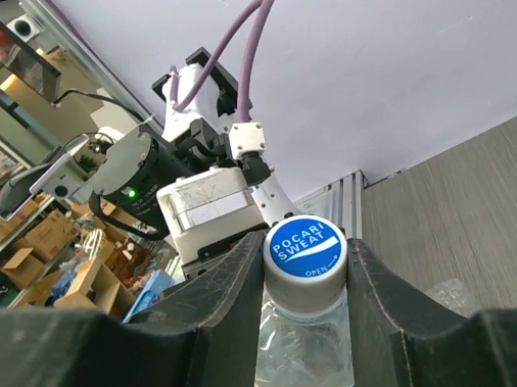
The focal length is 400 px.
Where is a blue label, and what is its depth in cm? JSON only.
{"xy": [306, 246], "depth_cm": 13.5}
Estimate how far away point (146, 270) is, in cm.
325.5
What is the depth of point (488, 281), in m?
0.469
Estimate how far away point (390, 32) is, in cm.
67.9
